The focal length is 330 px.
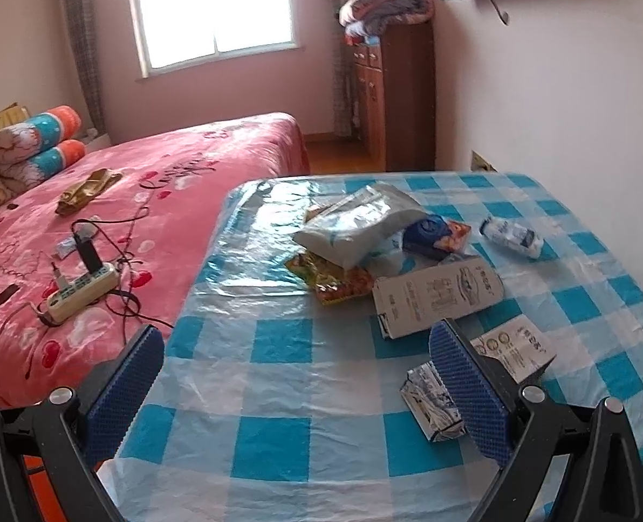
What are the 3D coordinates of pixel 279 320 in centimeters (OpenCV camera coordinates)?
(-4.1, 6.0, 32.7)

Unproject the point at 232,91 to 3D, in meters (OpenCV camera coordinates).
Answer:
(-0.740, -1.427, 2.450)

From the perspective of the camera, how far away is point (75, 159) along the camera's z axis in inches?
64.63

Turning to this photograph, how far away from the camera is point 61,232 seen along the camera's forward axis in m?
0.791

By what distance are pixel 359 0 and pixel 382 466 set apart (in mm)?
1758

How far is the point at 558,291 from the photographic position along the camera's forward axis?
0.321 metres

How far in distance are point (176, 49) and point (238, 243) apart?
2.827 meters

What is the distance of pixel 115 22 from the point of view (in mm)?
1927

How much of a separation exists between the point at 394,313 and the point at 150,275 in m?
0.489

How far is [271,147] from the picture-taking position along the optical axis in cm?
117.4

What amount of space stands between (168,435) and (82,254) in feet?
1.641

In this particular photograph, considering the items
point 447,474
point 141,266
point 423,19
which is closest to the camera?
point 447,474

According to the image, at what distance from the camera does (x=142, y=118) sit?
2483mm

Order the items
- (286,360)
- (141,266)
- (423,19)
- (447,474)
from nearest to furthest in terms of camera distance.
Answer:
(447,474), (286,360), (141,266), (423,19)

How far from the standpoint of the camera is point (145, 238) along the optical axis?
2.272 feet

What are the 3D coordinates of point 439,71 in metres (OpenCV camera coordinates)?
(0.628, -0.953, 1.419)

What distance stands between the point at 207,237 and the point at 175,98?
2461 millimetres

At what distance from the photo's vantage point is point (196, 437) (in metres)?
0.221

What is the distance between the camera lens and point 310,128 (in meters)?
2.672

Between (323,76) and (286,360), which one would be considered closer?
(286,360)

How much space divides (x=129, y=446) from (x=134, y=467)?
22mm

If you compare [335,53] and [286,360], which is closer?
[286,360]

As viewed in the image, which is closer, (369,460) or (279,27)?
(369,460)
